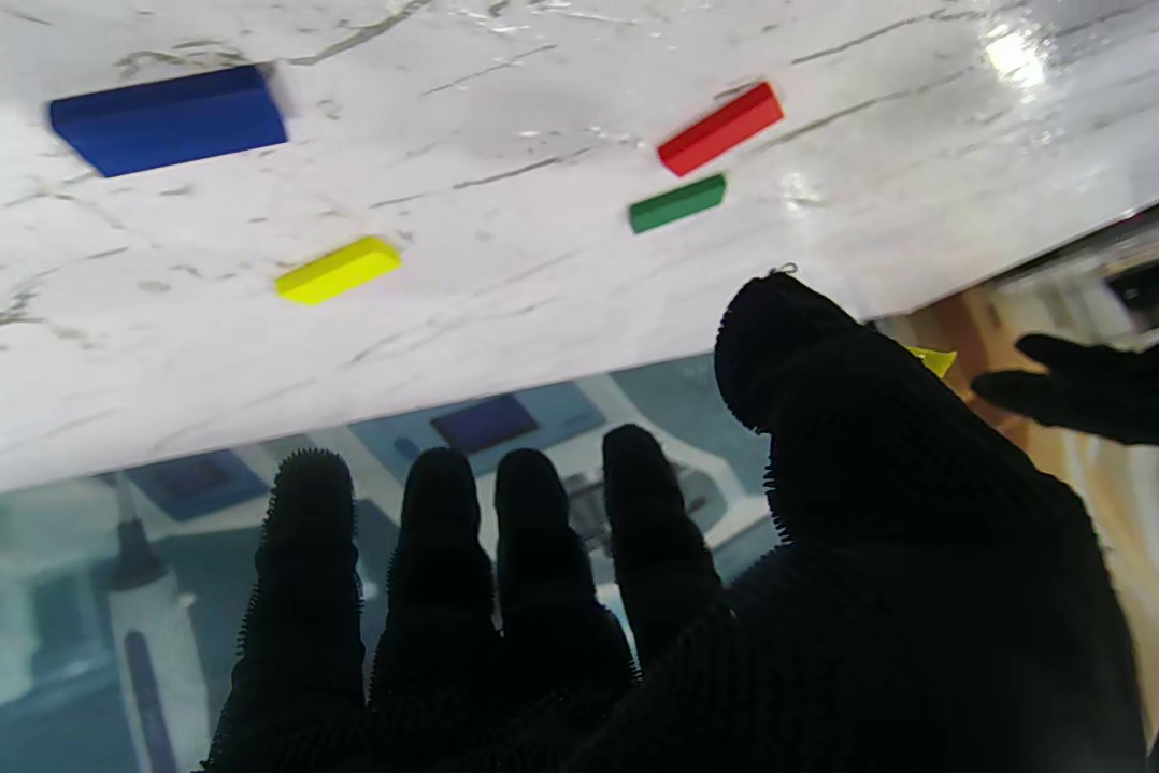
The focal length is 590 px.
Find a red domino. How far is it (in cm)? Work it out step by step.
Location: (750, 114)
Edges: (665, 163), (776, 98)
Span in pixels = sqrt((776 - 665)**2 + (163 - 98)**2) = 129 px
Real span ~ 4.3 cm
Depth = focal length * real span / span in pixels = 590 * 4.3 / 129 = 19.7 cm
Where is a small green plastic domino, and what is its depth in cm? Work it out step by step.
Location: (698, 197)
Edges: (630, 221), (725, 187)
Span in pixels = sqrt((725 - 630)**2 + (221 - 187)**2) = 101 px
Real span ~ 4.4 cm
Depth = focal length * real span / span in pixels = 590 * 4.4 / 101 = 25.7 cm
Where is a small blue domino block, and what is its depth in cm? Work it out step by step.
Location: (139, 127)
Edges: (159, 81), (175, 164)
Span in pixels = sqrt((175 - 159)**2 + (164 - 81)**2) = 85 px
Real span ~ 2.0 cm
Depth = focal length * real span / span in pixels = 590 * 2.0 / 85 = 13.9 cm
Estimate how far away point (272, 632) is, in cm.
10.8
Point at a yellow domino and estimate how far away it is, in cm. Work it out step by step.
Location: (348, 267)
Edges: (283, 296), (393, 247)
Span in pixels = sqrt((393 - 283)**2 + (296 - 247)**2) = 120 px
Real span ~ 4.6 cm
Depth = focal length * real span / span in pixels = 590 * 4.6 / 120 = 22.6 cm
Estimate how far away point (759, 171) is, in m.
0.256
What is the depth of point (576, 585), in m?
0.114
